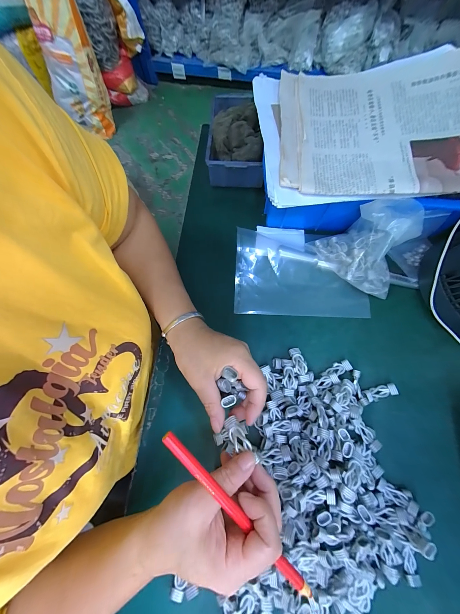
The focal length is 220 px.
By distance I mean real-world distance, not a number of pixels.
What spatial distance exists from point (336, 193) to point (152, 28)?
2690mm

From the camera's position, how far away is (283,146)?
0.287m

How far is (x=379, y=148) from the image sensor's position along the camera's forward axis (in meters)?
0.284

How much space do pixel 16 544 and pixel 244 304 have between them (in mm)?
295

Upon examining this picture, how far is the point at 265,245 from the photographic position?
13.57 inches

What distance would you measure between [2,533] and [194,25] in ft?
8.360

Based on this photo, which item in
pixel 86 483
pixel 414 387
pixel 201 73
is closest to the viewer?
pixel 86 483

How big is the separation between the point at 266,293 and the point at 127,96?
7.305 feet

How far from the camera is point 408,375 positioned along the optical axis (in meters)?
0.316

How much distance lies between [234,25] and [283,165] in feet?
6.305

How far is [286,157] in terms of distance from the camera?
28.3 cm

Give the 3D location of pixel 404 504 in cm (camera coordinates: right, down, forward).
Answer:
(20.2, 22.8, 26.0)

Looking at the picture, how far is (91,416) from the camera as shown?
19.7 cm

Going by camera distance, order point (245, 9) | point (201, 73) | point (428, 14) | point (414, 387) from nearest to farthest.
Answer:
point (414, 387) < point (428, 14) < point (245, 9) < point (201, 73)

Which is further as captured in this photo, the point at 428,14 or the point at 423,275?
the point at 428,14

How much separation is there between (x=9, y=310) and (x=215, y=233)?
280 millimetres

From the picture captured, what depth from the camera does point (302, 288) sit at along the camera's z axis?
0.338m

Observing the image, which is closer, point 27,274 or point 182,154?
point 27,274

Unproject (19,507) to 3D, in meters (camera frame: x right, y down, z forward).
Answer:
(-0.137, 0.131, 0.147)

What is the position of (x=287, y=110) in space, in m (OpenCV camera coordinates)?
(0.077, -0.264, 0.303)

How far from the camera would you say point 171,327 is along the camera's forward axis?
0.243m

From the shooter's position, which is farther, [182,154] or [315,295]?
[182,154]

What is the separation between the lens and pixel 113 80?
5.489 feet
